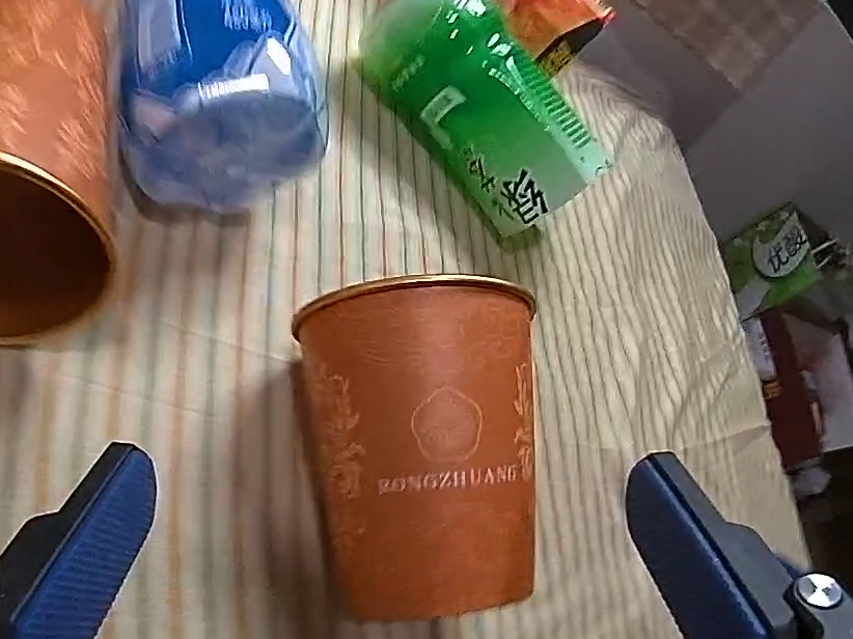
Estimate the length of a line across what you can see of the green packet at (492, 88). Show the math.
Physical size ≈ 6.2 cm
Edge pixels: (423, 144), (530, 58)
Apparent size = √((530 - 423)² + (144 - 58)²) = 137 px
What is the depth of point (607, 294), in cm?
32.0
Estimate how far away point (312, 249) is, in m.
0.230
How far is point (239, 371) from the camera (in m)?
0.192
